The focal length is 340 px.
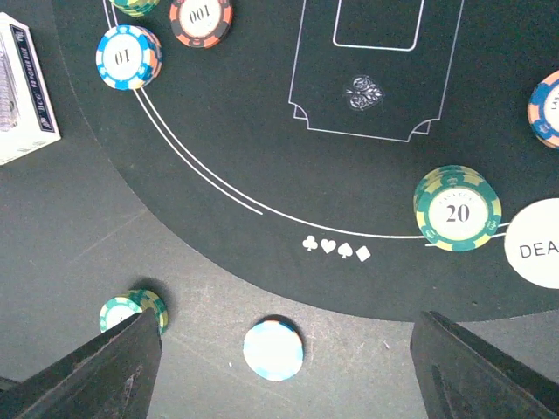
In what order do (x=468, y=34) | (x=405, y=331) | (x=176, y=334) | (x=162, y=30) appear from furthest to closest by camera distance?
1. (x=176, y=334)
2. (x=162, y=30)
3. (x=405, y=331)
4. (x=468, y=34)

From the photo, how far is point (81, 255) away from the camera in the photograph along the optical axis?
263 mm

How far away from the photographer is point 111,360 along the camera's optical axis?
0.229 ft

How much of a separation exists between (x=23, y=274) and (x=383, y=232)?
0.287 metres

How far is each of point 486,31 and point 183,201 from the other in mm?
203

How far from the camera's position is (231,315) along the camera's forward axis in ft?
0.767

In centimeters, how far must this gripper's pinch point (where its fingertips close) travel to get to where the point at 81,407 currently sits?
5.1

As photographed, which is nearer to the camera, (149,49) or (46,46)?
(149,49)

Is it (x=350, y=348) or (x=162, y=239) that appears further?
(x=162, y=239)

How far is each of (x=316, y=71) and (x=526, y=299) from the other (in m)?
0.174

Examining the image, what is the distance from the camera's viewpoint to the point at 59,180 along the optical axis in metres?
0.262

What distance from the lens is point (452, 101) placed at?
0.186 m

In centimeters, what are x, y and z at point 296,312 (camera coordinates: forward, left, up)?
(22.1, -1.3, -6.6)

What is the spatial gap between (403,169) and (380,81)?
52 millimetres

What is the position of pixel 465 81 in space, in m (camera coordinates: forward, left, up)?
(0.183, -0.102, 0.070)

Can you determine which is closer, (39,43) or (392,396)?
(392,396)

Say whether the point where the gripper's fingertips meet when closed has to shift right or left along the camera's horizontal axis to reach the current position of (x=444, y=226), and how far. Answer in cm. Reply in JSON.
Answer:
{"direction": "right", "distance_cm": 8.4}

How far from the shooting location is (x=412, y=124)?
19.2 cm

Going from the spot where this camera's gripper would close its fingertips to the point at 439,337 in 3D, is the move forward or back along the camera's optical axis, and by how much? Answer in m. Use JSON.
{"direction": "back", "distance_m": 0.017}

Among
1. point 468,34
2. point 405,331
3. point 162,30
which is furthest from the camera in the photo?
point 162,30

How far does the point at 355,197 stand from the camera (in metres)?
0.203

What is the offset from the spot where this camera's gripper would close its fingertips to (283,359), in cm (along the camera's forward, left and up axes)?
(12.4, -0.2, -6.2)

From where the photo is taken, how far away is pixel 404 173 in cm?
19.5

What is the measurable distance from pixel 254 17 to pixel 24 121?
0.179 meters

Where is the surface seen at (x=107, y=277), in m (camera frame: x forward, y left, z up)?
(0.258, 0.128, -0.051)

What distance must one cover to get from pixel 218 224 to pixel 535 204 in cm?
18.2

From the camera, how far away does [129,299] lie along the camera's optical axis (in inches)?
9.11
